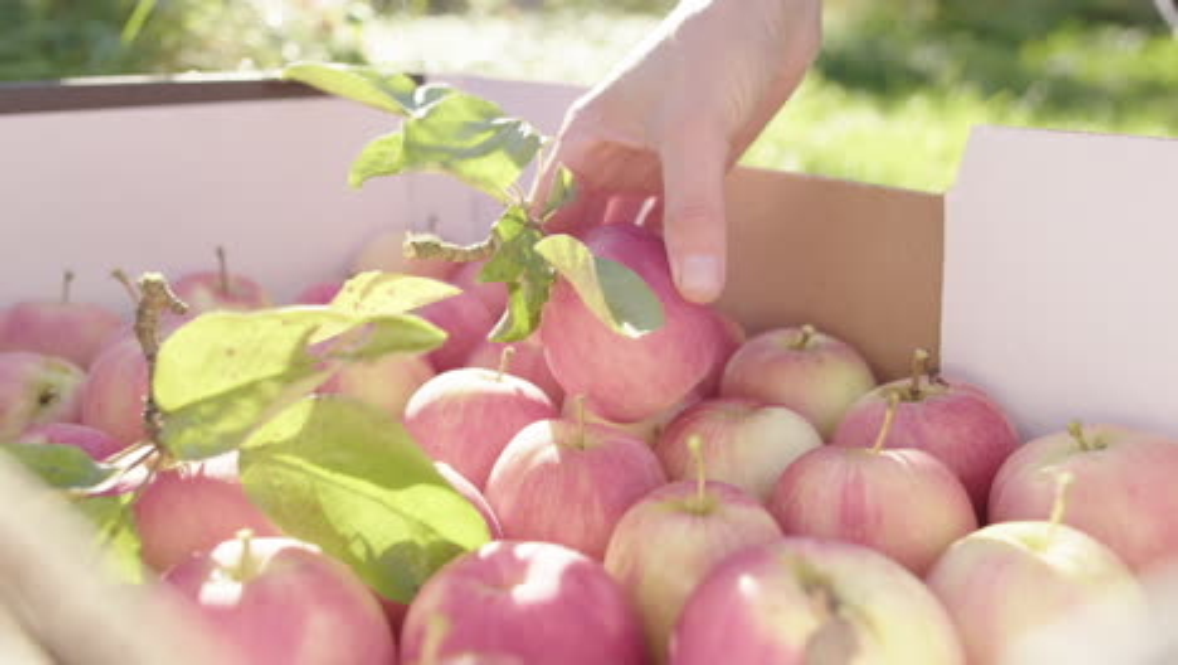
1. Give your best guess for how wide the pink apple near column 620, row 356 is. Report lengths in cm.
7.1 cm.
2. More than 3 cm wide: is that true of the apple near column 874, row 500?
Yes.
3. What's the grasp width for the green leaf near column 358, row 492? Report lengths in cm.
4.4 cm.
4. What would you say the width of the apple stem near column 149, row 338 is? Report lengths in cm.
0.6 cm.
5. How far off is the apple stem near column 149, row 338 from whoever took this picture? Report lengths in cm.
60.3 cm.
